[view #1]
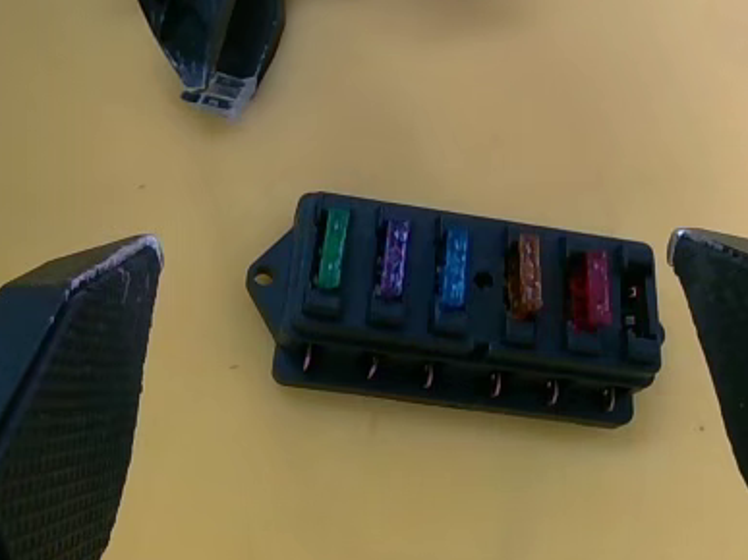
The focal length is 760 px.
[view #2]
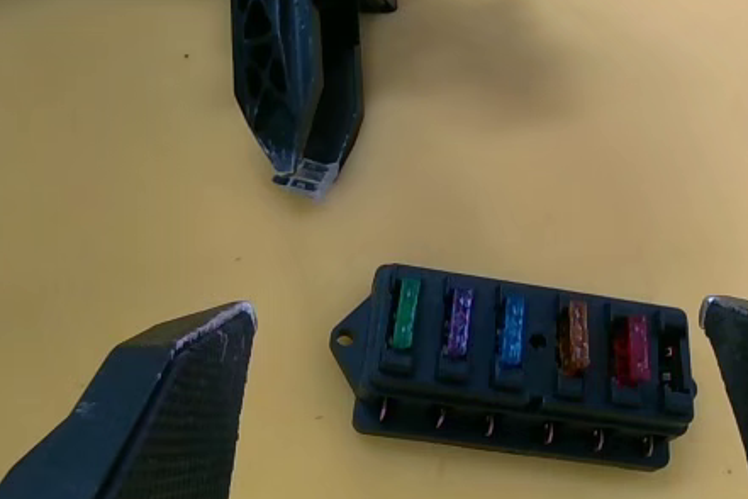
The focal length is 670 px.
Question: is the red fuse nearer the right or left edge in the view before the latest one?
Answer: Right

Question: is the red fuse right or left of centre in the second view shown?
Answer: Right

